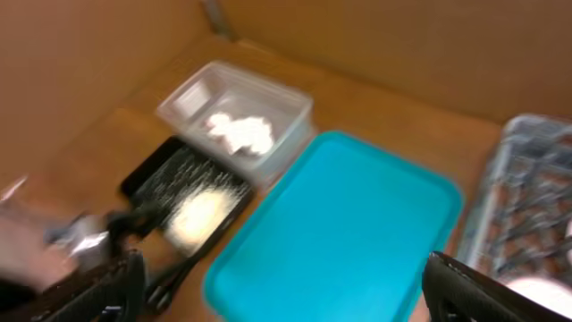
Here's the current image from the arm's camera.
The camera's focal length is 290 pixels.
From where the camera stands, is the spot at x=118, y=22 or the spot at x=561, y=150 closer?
The spot at x=561, y=150.
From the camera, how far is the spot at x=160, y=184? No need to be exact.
26 inches.
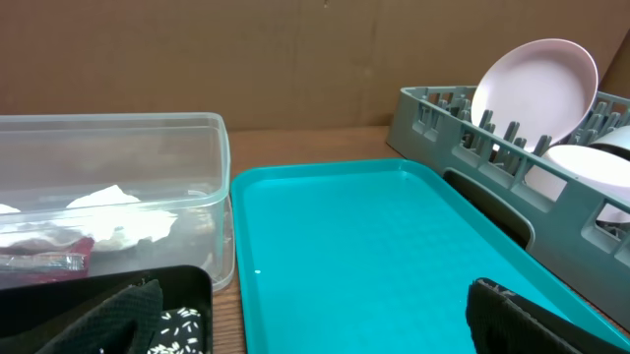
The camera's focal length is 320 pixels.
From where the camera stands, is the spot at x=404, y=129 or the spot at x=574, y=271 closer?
The spot at x=574, y=271.
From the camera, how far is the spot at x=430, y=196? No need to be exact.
18 inches.
